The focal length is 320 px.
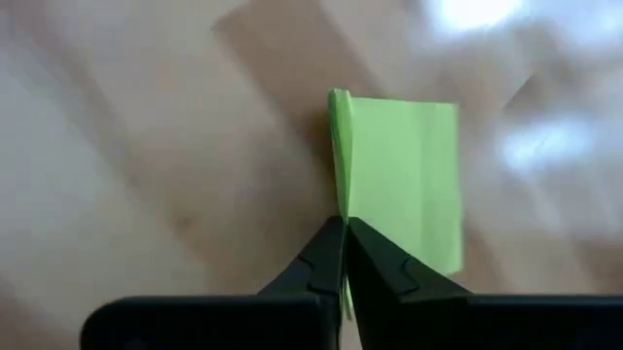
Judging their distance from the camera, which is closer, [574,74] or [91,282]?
[91,282]

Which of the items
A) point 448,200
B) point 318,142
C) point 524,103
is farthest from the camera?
point 524,103

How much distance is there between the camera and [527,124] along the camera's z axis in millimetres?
160

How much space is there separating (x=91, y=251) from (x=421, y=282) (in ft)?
0.286

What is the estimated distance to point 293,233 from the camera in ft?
0.363

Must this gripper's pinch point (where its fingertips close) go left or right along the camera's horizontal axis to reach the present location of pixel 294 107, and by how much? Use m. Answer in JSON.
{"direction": "left", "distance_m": 0.019}

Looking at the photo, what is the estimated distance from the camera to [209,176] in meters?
0.100

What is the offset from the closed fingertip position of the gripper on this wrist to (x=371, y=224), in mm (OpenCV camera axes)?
(10, 1, 14)

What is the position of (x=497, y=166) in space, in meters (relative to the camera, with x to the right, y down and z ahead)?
(0.086, -0.004, 0.151)

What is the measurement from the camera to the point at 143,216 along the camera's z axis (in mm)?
92

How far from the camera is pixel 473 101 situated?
0.145 m

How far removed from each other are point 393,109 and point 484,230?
7.4cm

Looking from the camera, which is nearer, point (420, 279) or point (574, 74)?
point (420, 279)

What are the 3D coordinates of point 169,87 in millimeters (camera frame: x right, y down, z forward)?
(-45, -26, 95)

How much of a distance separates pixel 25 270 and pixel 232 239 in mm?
53

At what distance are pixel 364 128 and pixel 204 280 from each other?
0.253 feet

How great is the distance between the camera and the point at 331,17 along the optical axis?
0.384ft

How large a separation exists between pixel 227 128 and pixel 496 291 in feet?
0.470

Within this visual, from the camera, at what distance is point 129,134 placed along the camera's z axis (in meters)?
0.091

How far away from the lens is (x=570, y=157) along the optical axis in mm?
175

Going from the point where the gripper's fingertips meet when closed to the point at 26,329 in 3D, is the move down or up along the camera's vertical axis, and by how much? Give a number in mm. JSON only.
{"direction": "down", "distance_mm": 21}

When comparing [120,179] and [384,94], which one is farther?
[384,94]

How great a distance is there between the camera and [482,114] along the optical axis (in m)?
0.147

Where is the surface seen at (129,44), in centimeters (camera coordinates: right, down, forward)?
(-5.5, -3.8, 9.1)

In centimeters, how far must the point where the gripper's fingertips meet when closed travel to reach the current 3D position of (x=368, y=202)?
1.8

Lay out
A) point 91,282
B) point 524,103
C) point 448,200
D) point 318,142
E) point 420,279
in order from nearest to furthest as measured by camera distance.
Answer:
point 420,279 → point 91,282 → point 318,142 → point 448,200 → point 524,103

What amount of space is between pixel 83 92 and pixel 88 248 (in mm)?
43
